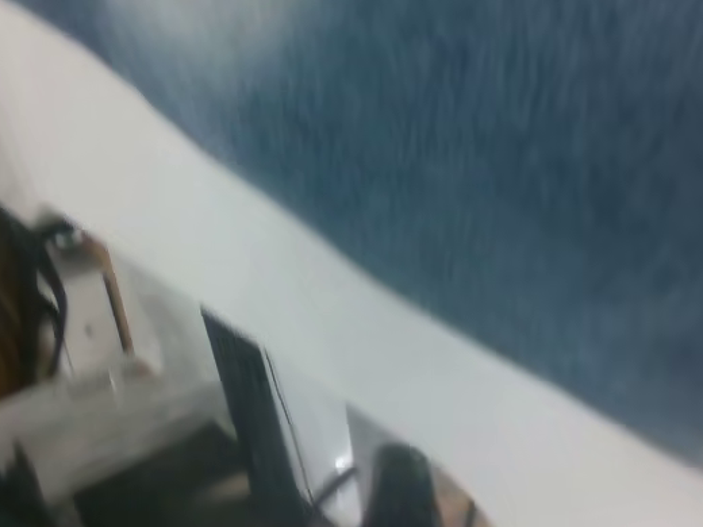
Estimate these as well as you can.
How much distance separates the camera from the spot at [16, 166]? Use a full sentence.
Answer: In camera coordinates, the spot at [16, 166] has a depth of 42.8 centimetres.
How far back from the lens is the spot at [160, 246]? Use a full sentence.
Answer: The spot at [160, 246] has a depth from the camera of 31.3 centimetres.
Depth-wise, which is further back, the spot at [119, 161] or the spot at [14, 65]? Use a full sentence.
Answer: As for the spot at [119, 161] and the spot at [14, 65], the farther away is the spot at [14, 65].
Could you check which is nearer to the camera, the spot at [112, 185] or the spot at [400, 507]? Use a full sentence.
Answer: Measured from the camera, the closer of the spot at [112, 185] and the spot at [400, 507] is the spot at [400, 507].
